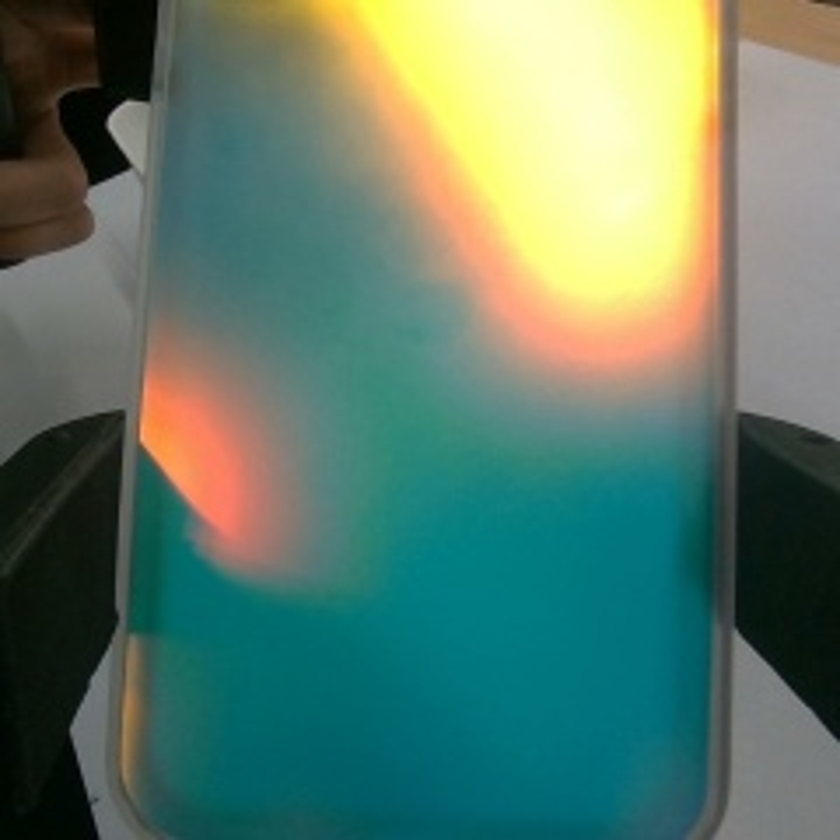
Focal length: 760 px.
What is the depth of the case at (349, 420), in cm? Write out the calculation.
Real size ≈ 6.4 cm
Endpoints: (138, 420), (733, 420)
Size in the image = 733 - 138 = 595 px
Depth = focal length × real size / size in the image = 760 × 6.4 / 595 = 8.2 cm
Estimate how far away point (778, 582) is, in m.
0.080
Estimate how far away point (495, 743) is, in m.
0.081
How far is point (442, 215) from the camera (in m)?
0.084
